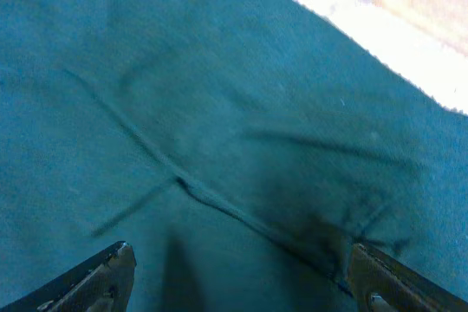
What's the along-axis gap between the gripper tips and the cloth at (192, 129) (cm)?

5 cm

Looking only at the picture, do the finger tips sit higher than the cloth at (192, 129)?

no

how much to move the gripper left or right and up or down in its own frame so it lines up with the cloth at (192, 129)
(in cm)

left by 2 cm, then up by 3 cm

